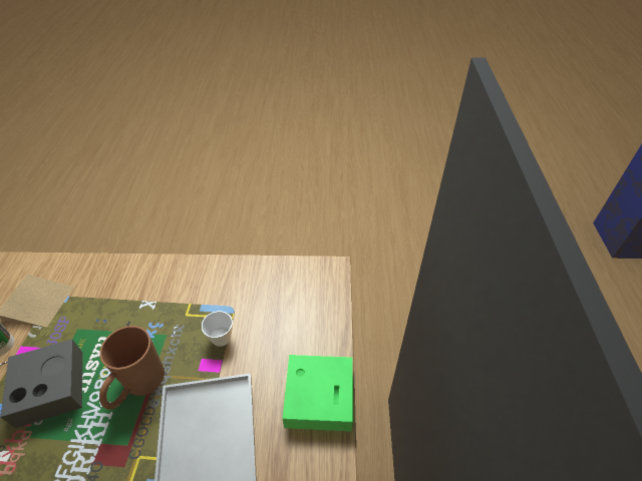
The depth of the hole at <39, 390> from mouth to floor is 1.4 centimeters.
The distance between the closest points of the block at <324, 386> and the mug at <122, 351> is 20.7 centimeters.
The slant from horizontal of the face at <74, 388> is 88°.
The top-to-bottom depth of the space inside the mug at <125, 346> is 9.1 centimeters.
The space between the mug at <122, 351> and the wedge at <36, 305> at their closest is 19.3 centimeters.
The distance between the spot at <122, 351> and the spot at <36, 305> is 24.6 centimeters.
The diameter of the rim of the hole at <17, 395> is 2.5 centimeters.
